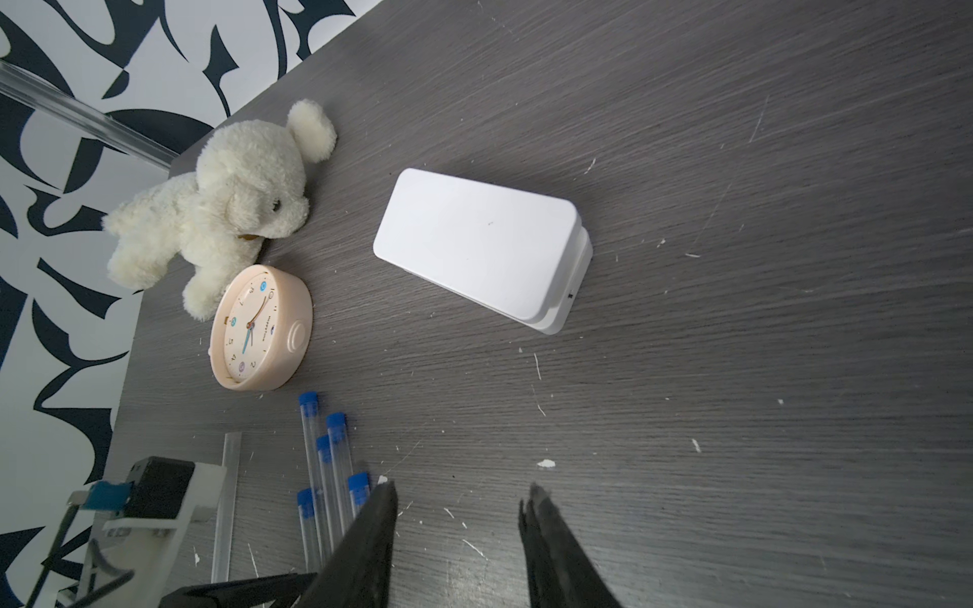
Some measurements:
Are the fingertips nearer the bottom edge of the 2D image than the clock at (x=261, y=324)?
yes

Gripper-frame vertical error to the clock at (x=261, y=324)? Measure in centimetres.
8.2 cm down

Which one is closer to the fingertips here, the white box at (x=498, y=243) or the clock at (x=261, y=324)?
the white box

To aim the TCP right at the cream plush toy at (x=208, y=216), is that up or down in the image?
up

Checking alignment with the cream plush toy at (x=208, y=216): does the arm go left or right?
left

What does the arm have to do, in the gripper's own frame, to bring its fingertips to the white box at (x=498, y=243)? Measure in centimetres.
1.5 cm right, 2.9 cm up, 13.2 cm forward

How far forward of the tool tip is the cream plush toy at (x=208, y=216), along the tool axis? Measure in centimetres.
25.0 cm

